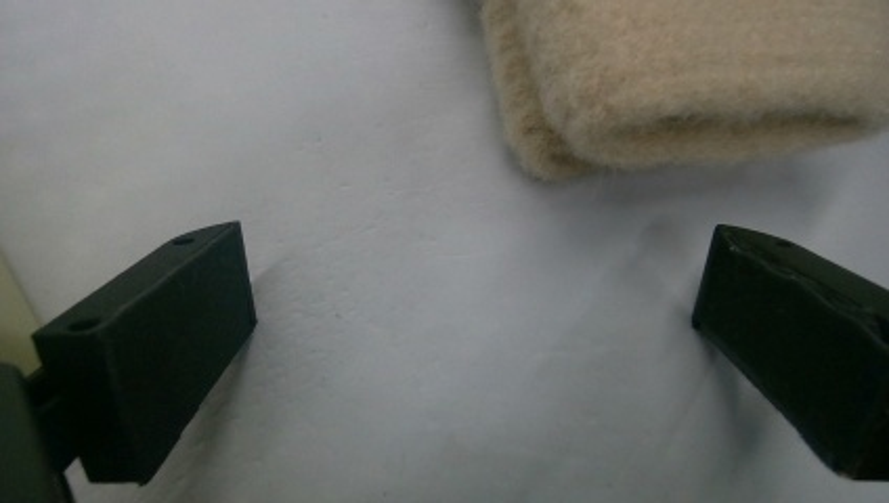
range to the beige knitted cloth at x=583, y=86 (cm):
8.1
